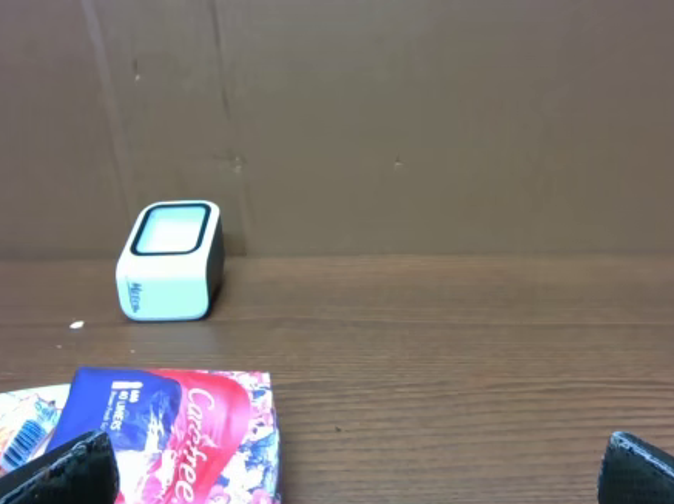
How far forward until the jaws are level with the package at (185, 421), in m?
I'd say 0.142 m.

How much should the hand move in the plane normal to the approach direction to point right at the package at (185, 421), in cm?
It's 9.3 cm left and 11.5 cm down.

